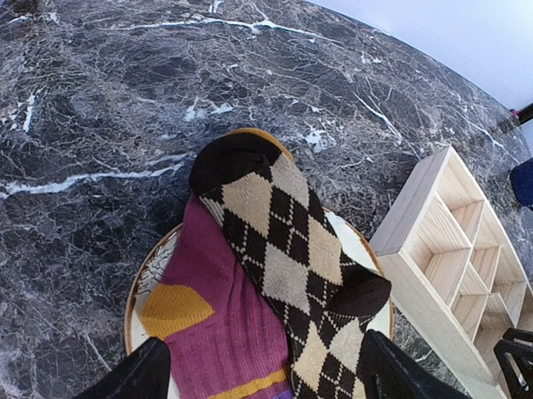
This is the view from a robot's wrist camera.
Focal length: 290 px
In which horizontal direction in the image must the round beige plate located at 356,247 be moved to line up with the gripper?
left
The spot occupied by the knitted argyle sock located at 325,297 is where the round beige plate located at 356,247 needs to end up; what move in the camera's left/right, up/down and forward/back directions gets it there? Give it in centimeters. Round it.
left: 3, then down: 3, then back: 2
